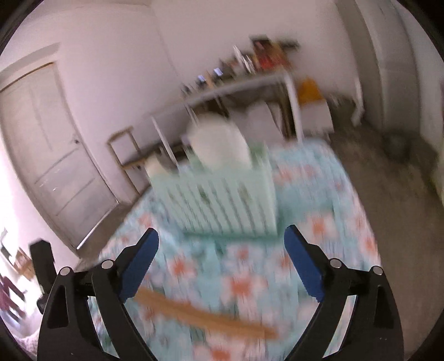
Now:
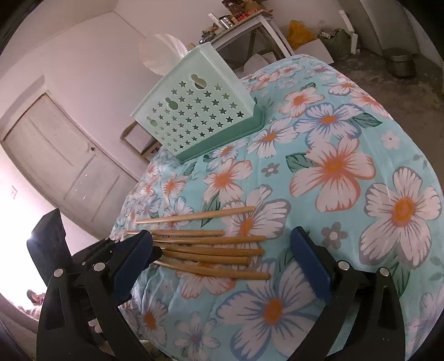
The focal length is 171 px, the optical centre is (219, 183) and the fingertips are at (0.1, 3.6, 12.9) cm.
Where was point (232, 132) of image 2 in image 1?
[250, 236]
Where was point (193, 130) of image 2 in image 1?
[213, 222]
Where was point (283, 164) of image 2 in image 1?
[295, 296]
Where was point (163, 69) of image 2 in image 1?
[206, 154]
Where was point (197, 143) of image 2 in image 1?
[211, 232]
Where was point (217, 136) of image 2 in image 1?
[234, 234]
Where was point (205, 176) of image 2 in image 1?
[221, 275]
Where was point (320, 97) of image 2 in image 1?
[336, 234]
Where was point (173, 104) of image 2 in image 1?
[204, 195]
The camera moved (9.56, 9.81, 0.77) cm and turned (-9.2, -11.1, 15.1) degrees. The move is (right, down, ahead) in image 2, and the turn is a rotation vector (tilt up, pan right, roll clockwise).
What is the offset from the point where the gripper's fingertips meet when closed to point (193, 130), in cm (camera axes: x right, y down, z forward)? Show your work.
Same point in image 1: (213, 222)
Lens distortion: small
Without the rotation = (213, 222) rotated by (9.2, 11.1, -15.1) degrees = (253, 190)
Parallax in x = 253 - 193 = 60 px
Pixels from centre = 253 - 219 = 34 px
Depth = (focal length * move right - pixels from centre * move ahead) / parallax = (171 * 9.56 - 34 * 0.77) / 60 = (1634.76 - 26.18) / 60 = 1608.58 / 60 = 26.8 cm
Right of the camera ≈ -4.3 cm
Down from the camera ≈ -8.6 cm
Offset = (right, down, depth) - fingertips = (-4.3, -8.6, 26.8) - (0.1, 3.6, 12.9) = (-4.4, -12.2, 13.9) cm
Would closing now pinch that exact spot? no
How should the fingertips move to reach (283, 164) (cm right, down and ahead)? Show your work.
Same point in image 1: (295, 296)
Lens distortion: too large to triangulate
Depth by eye ≈ 15.0 cm
Right of the camera ≈ 5.9 cm
Down from the camera ≈ -1.8 cm
Offset = (right, down, depth) - fingertips = (5.9, -1.8, 15.0) - (0.1, 3.6, 12.9) = (5.8, -5.4, 2.1) cm
Would closing now pinch that exact spot? no
